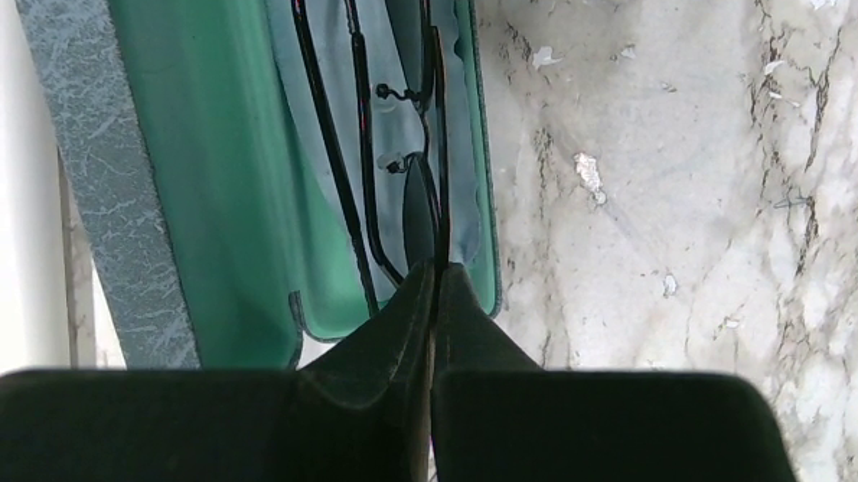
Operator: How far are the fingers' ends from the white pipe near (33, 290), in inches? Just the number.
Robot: 5.1
